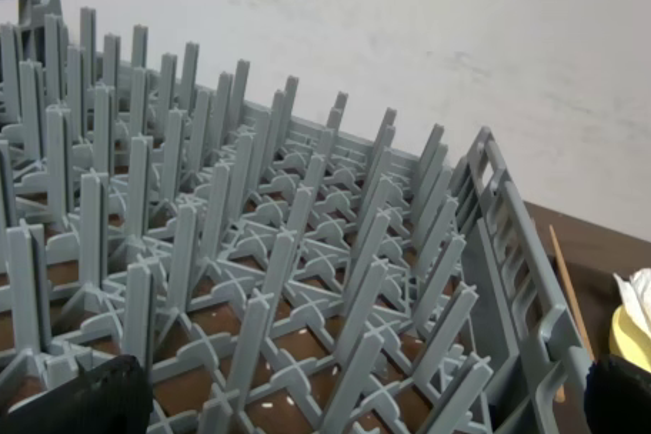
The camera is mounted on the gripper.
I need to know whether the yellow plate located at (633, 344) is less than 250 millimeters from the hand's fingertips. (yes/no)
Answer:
No.
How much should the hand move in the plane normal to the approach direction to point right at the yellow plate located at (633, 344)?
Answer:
Right 239 millimeters / down 207 millimeters.
